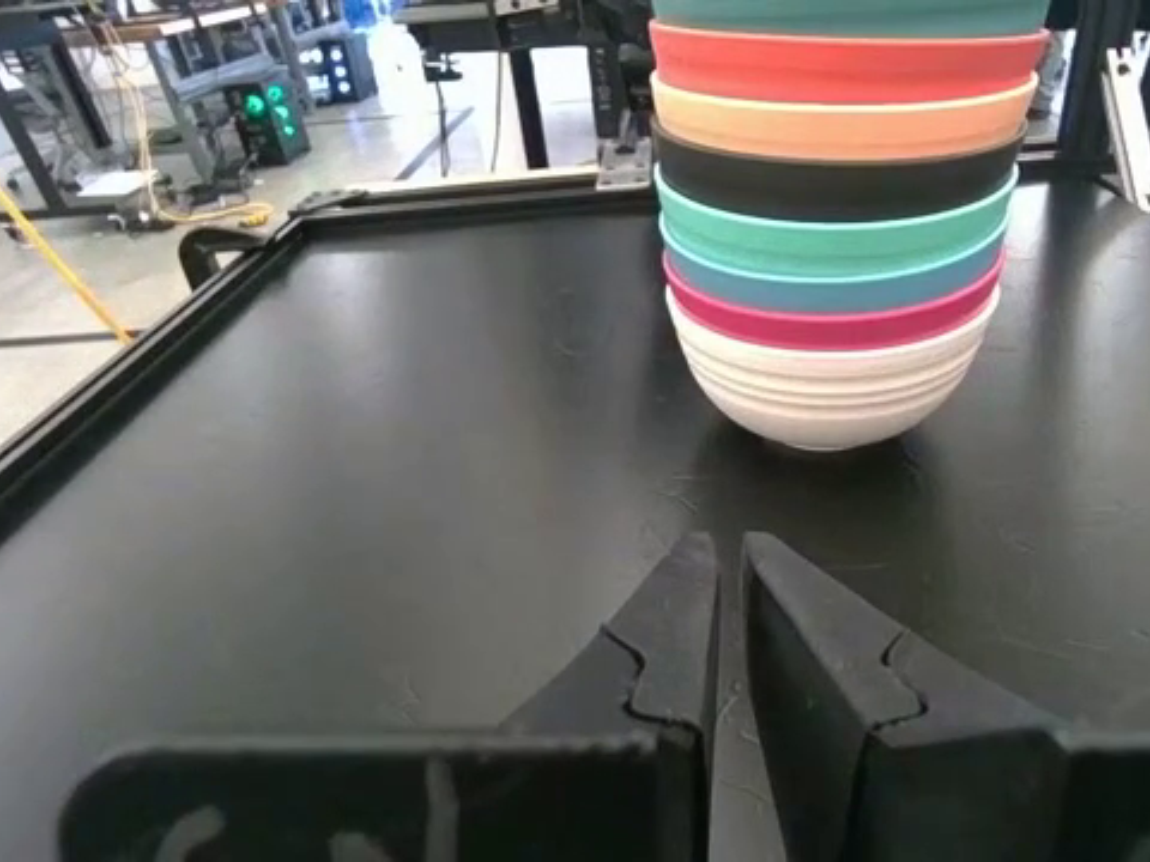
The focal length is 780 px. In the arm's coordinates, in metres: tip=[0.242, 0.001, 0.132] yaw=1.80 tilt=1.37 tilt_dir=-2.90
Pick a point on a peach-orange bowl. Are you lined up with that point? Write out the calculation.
Peach-orange bowl: at (787, 130)
Spot straight below the gripper: below the picture
Offset right in the picture ≈ 0.035 m
Offset up in the picture ≈ 0.193 m
Picture right, in the arm's axes = (cos(yaw), sin(yaw)) = (cos(1.80), sin(1.80)) = (-0.227, 0.974)
Picture up, in the arm's axes = (-sin(yaw), cos(yaw)) = (-0.974, -0.227)
Move = offset right * picture right + offset up * picture up = 0.035 * (-0.227, 0.974) + 0.193 * (-0.974, -0.227) = (-0.196, -0.010) m
Target = tip + move = (0.242, 0.001) + (-0.196, -0.010) = (0.046, -0.009) m
Length of the move = sqrt((-0.196)^2 + (-0.010)^2) = 0.196 m
Lined up (within 0.02 m)? 0.196 >= 0.02, so no
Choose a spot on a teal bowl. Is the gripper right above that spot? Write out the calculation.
Teal bowl: at (791, 250)
Spot straight below the gripper: below the picture
Offset right in the picture ≈ 0.036 m
Offset up in the picture ≈ 0.195 m
Picture right, in the arm's axes = (cos(yaw), sin(yaw)) = (cos(1.80), sin(1.80)) = (-0.227, 0.974)
Picture up, in the arm's axes = (-sin(yaw), cos(yaw)) = (-0.974, -0.227)
Move = offset right * picture right + offset up * picture up = 0.036 * (-0.227, 0.974) + 0.195 * (-0.974, -0.227) = (-0.198, -0.009) m
Target = tip + move = (0.242, 0.001) + (-0.198, -0.009) = (0.044, -0.008) m
Length of the move = sqrt((-0.198)^2 + (-0.009)^2) = 0.198 m
Lined up (within 0.02 m)? 0.198 >= 0.02, so no
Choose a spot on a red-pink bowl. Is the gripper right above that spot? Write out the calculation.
Red-pink bowl: at (894, 326)
Spot straight below the gripper: below the picture
Offset right in the picture ≈ 0.076 m
Offset up in the picture ≈ 0.195 m
Picture right, in the arm's axes = (cos(yaw), sin(yaw)) = (cos(1.80), sin(1.80)) = (-0.227, 0.974)
Picture up, in the arm's axes = (-sin(yaw), cos(yaw)) = (-0.974, -0.227)
Move = offset right * picture right + offset up * picture up = 0.076 * (-0.227, 0.974) + 0.195 * (-0.974, -0.227) = (-0.207, 0.030) m
Target = tip + move = (0.242, 0.001) + (-0.207, 0.030) = (0.035, 0.031) m
Length of the move = sqrt((-0.207)^2 + 0.030^2) = 0.209 m
Lined up (within 0.02 m)? 0.209 >= 0.02, so no
